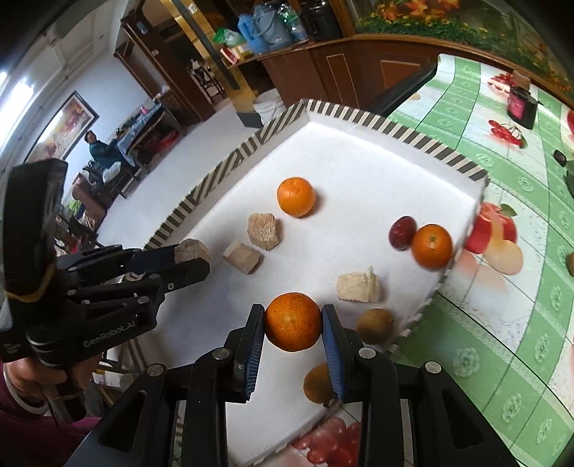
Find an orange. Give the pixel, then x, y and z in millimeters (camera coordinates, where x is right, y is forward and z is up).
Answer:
(293, 320), at (2, 107, -33)

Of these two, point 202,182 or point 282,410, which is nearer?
point 282,410

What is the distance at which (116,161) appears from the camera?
2341mm

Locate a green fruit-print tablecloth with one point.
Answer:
(520, 323)

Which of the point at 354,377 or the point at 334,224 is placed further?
the point at 334,224

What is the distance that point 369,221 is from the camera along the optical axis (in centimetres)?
17.3

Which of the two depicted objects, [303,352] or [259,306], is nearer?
[259,306]

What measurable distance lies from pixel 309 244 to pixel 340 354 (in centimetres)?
11.5

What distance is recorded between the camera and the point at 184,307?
0.199m

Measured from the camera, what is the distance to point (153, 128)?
252.3 cm

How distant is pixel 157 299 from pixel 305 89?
4.812 feet

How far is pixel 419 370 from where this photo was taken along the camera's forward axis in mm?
65

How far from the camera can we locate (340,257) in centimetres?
16.9

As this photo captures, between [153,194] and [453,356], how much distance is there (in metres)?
2.906

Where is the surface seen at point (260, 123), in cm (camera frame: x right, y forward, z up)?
(-26.5, 178.6, 123.1)

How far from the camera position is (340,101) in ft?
3.646

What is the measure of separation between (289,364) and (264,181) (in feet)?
0.598

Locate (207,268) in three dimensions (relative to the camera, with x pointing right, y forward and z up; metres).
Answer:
(-0.064, 0.166, -0.010)

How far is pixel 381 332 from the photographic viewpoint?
0.121 m
